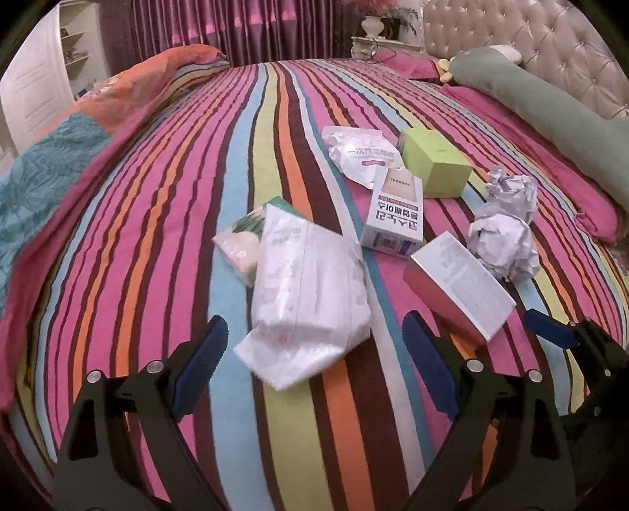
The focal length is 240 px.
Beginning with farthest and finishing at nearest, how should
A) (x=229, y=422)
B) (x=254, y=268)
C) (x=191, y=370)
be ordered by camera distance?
1. (x=254, y=268)
2. (x=229, y=422)
3. (x=191, y=370)

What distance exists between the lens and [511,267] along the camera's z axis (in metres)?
0.15

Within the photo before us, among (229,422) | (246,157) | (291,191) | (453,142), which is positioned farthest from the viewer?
(453,142)

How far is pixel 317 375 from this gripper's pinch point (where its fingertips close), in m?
0.04

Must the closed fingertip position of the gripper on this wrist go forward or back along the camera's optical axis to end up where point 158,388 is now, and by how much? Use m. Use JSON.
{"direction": "back", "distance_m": 0.074}

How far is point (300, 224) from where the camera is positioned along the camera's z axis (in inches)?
5.88

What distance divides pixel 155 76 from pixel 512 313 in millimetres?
853

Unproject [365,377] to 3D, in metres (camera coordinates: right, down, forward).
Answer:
(0.033, 0.078, 0.138)

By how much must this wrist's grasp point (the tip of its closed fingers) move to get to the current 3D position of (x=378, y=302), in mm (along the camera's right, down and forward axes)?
(47, -1, 41)

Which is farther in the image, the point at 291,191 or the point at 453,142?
the point at 453,142

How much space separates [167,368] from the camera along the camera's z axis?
0.216ft

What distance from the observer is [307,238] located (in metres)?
0.14

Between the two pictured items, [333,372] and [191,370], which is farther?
[333,372]

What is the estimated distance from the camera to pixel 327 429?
11.9cm

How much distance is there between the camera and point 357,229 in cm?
21.3

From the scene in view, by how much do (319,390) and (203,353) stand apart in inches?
3.31

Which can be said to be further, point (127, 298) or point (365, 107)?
point (365, 107)

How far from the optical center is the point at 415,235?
173 mm

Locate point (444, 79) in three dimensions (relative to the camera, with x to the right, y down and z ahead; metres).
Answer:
(0.482, -0.650, 0.617)

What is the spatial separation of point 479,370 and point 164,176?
15.12 inches

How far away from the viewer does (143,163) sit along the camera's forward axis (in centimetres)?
32.2

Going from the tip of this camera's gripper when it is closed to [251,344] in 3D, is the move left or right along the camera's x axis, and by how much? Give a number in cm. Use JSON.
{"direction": "left", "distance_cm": 3.7}

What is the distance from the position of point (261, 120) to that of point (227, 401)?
1.364 ft

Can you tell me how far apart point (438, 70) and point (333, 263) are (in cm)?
99.9

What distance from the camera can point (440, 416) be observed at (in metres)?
0.12

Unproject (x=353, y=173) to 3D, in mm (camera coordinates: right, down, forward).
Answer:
(40, -84, 236)

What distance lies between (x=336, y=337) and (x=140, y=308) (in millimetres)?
168
